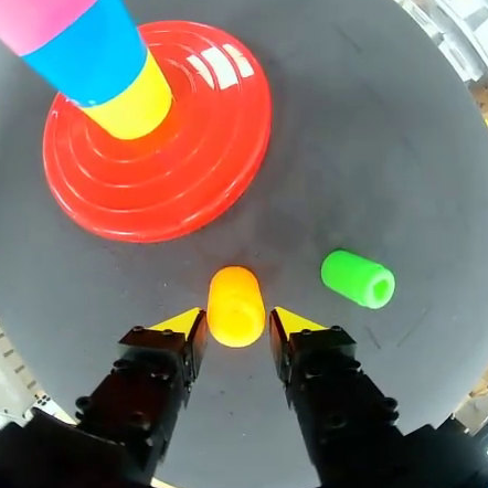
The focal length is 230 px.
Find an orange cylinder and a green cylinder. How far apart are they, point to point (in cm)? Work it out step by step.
Orange cylinder: pixel (237, 303), depth ≈ 10.1 cm
Green cylinder: pixel (358, 277), depth ≈ 11.4 cm
Gap across the image ≈ 6.5 cm
Depth gap = 11.4 − 10.1 = 1.3 cm
Distance = √(gap across the image² + depth gap²) = √(6.5² + 1.3²) = 6.6 cm
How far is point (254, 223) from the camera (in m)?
0.153
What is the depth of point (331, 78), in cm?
15.2
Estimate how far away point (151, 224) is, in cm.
12.6
